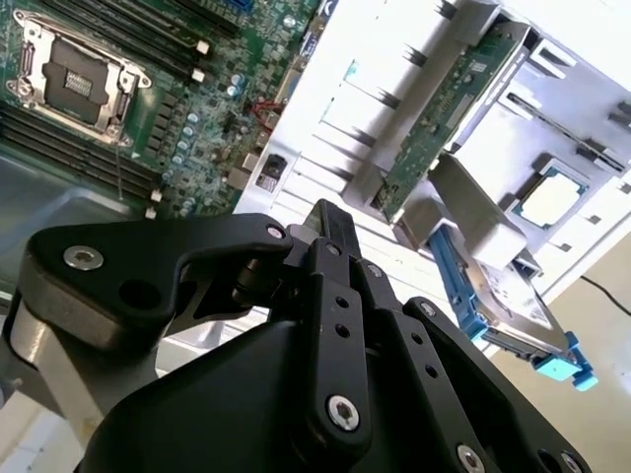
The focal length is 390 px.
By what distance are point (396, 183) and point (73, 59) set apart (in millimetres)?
271

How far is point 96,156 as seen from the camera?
34.1 cm

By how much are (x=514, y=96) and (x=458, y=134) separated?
0.257 ft

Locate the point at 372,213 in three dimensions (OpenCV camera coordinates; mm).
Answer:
(58, -22, 390)

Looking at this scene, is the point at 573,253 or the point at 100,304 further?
the point at 573,253

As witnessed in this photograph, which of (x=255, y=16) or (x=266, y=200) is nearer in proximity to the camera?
(x=266, y=200)

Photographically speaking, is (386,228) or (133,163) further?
(386,228)

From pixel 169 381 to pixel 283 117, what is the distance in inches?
5.51

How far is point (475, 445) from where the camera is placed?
0.067m

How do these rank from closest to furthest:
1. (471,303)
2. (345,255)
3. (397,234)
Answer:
(345,255) < (471,303) < (397,234)

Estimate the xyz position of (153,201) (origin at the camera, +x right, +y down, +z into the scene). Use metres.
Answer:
(-0.148, -0.031, 0.357)

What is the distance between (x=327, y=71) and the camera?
16.7 cm

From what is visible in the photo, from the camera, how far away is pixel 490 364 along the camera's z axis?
10.3cm

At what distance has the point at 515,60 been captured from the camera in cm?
25.1

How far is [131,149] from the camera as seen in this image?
339 millimetres

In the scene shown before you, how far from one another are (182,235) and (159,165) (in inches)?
11.22

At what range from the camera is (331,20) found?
0.513ft

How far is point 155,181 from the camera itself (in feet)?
1.157

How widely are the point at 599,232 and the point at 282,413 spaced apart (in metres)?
0.462

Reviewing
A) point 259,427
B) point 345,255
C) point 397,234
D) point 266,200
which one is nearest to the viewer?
point 259,427

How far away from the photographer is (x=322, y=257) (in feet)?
0.363

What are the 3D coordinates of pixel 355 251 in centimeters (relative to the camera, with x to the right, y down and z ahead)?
(1.4, 0.5, 13.2)

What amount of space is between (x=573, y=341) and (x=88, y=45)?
0.443 m
